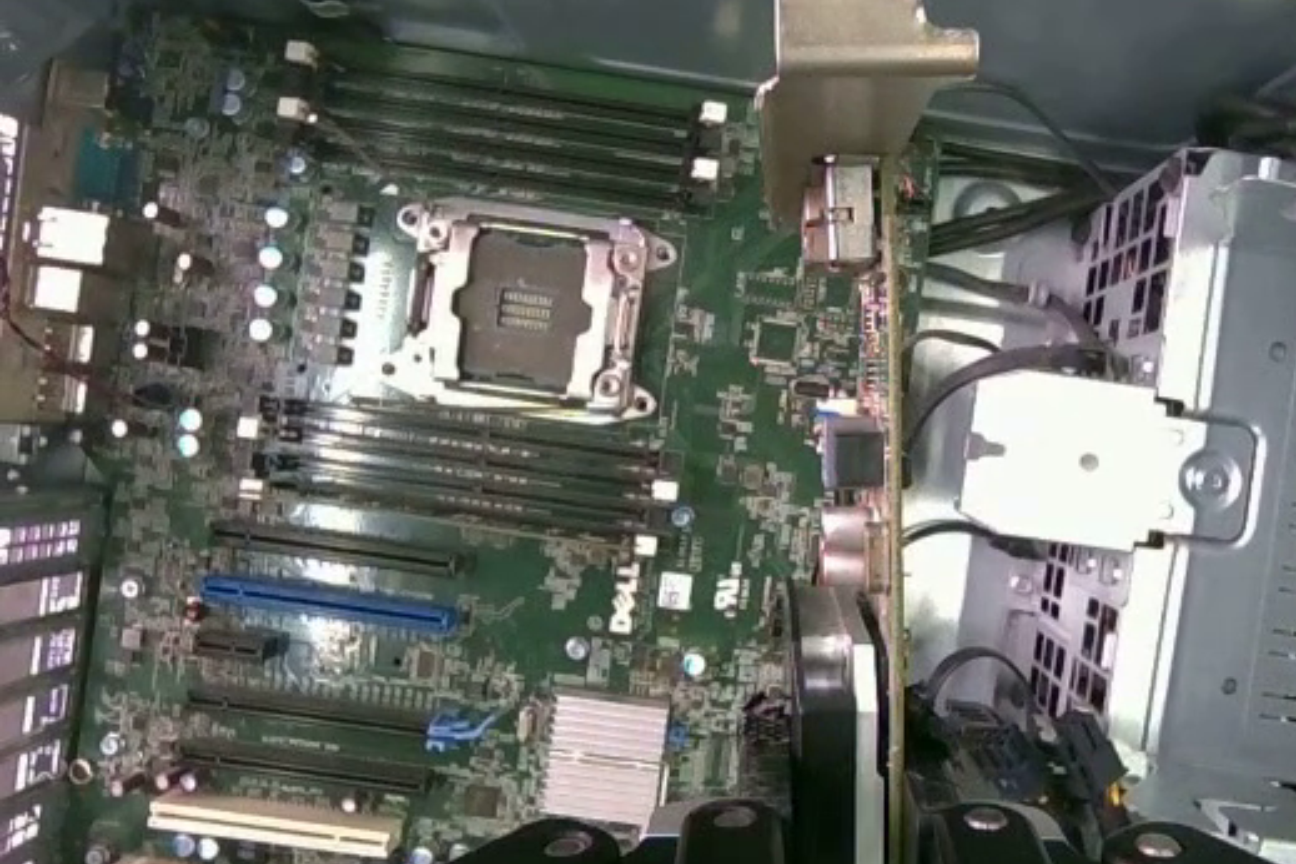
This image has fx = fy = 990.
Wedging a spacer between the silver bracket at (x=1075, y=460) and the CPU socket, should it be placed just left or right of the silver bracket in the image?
Left

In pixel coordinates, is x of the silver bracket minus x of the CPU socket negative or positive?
Positive

